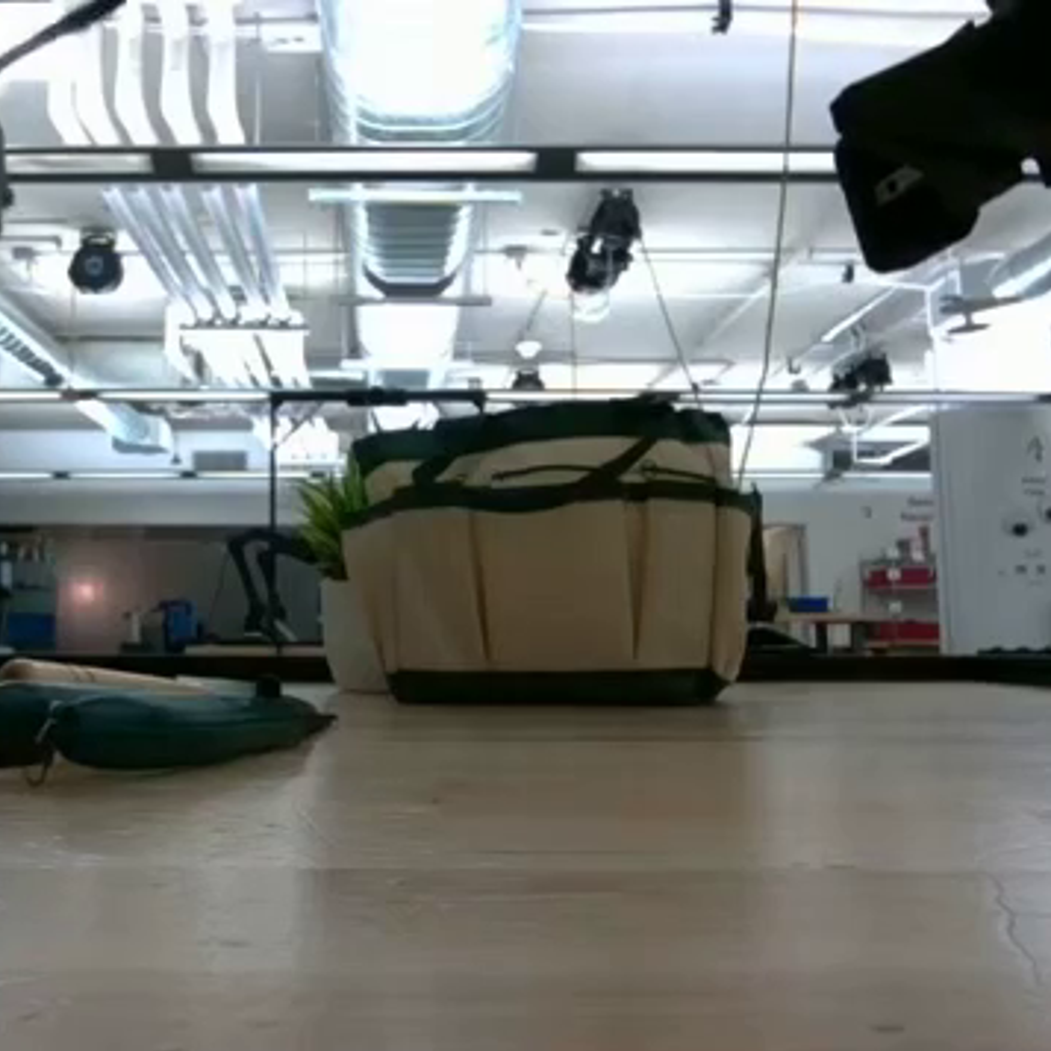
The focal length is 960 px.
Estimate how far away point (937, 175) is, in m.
0.322
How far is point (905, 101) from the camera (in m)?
0.296
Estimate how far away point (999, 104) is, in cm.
29.3
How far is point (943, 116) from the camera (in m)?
0.294
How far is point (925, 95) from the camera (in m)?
0.295
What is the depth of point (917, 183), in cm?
37.8
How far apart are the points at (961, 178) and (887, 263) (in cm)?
7.0
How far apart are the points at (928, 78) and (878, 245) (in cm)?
11.5
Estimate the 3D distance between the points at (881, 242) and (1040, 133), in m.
0.106
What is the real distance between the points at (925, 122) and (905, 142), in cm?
1.1
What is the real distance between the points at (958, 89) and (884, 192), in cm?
10.2
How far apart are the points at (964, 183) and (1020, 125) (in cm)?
3.4
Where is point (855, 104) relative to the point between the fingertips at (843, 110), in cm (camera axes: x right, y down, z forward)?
0.1, 0.0, -0.5
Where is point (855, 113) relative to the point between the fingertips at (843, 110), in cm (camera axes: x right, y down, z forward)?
0.1, 0.3, -0.5
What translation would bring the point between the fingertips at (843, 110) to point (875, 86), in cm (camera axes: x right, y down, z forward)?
0.8, -0.5, -0.5
